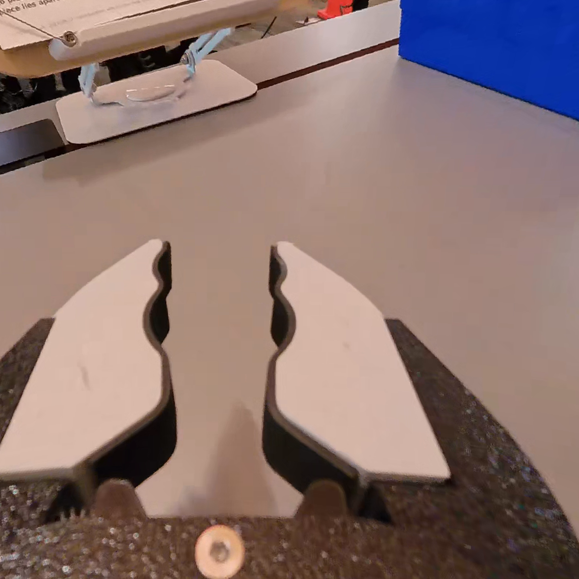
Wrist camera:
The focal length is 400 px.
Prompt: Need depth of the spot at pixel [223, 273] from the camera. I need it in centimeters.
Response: 25.4

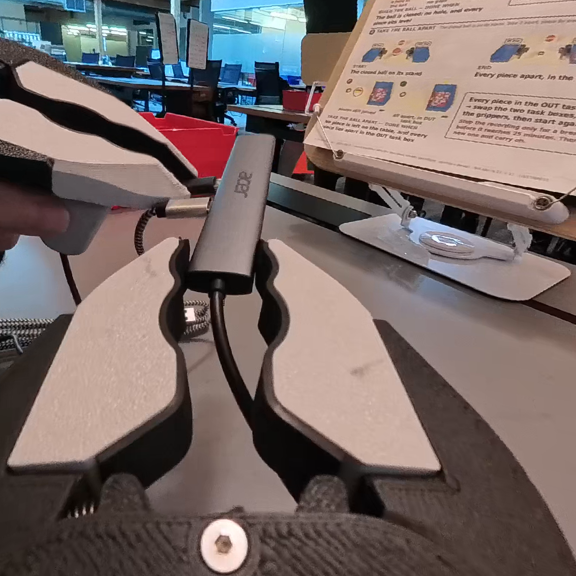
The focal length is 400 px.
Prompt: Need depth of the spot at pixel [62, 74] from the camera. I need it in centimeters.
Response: 16.4

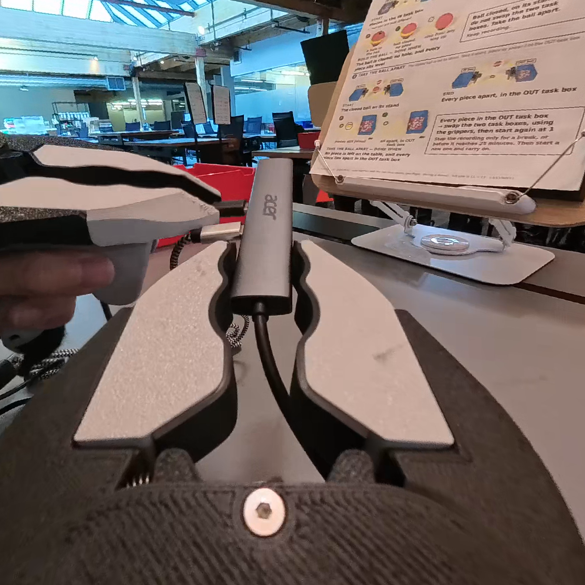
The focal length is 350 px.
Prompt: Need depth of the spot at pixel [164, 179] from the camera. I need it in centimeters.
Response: 15.8

